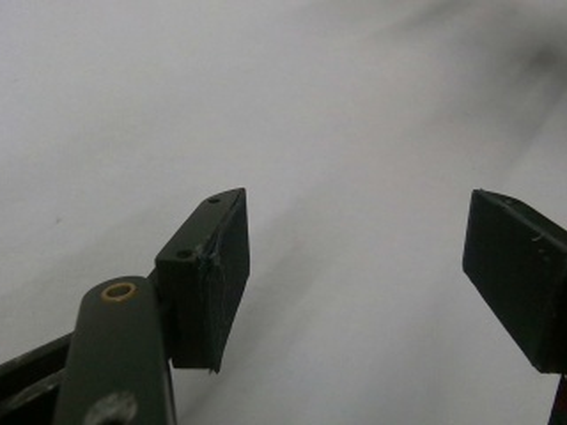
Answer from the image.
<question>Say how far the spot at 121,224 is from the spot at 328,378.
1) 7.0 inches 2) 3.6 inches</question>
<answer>2</answer>
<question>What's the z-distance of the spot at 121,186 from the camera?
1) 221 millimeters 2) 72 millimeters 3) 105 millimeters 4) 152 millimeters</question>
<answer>4</answer>
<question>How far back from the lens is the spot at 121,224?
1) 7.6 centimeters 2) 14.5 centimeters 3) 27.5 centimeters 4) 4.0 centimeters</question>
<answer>2</answer>
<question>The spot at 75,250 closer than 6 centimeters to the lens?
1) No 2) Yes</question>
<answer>1</answer>
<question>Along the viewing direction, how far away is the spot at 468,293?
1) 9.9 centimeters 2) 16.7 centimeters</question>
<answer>2</answer>
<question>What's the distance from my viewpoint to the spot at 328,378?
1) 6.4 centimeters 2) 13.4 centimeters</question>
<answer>2</answer>
